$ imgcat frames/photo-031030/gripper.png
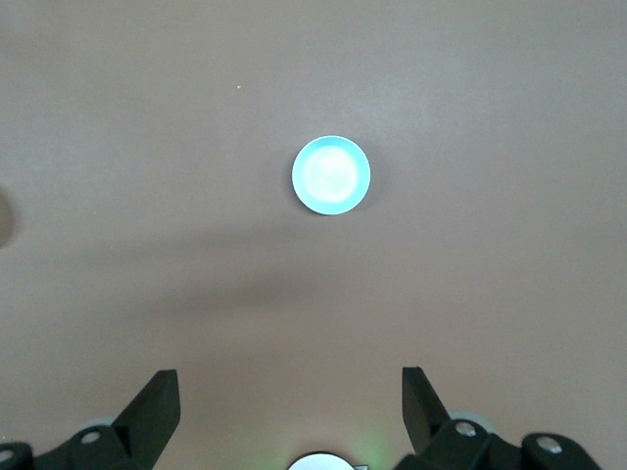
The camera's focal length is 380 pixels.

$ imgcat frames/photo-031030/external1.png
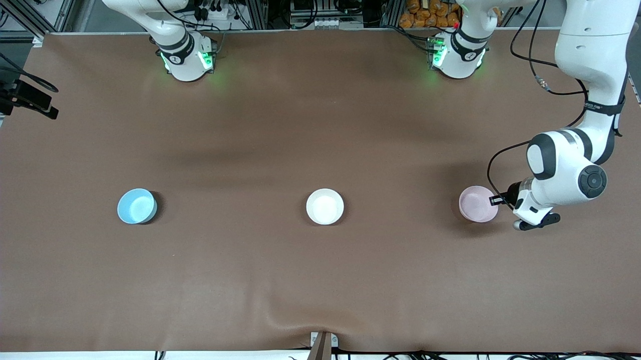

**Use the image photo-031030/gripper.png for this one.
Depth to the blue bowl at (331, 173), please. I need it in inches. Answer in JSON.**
{"value_in": 24.2}

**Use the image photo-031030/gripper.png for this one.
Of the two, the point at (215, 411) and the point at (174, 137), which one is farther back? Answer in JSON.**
{"value": "point at (215, 411)"}

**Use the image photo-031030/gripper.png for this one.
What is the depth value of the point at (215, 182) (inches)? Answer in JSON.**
{"value_in": 24.6}

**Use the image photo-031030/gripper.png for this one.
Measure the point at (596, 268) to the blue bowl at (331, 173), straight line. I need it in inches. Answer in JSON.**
{"value_in": 19.2}

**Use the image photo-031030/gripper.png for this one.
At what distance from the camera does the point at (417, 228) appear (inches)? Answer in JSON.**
{"value_in": 25.2}

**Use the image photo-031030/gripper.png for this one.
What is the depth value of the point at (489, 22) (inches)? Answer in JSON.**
{"value_in": 22.7}

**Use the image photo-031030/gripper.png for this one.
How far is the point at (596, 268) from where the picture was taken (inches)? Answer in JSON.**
{"value_in": 25.6}

